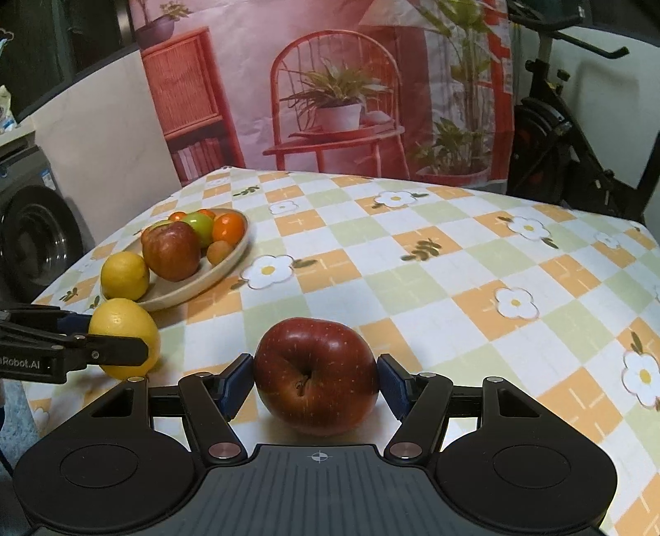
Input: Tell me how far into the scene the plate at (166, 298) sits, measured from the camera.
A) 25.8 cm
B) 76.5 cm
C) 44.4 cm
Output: A
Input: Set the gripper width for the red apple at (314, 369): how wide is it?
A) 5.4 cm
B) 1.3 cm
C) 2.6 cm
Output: A
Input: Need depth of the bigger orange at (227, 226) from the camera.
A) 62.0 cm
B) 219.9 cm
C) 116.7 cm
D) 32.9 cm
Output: D
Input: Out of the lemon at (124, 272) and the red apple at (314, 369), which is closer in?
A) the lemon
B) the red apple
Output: B
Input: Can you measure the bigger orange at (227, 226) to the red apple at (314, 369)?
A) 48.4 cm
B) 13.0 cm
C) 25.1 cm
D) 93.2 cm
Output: C
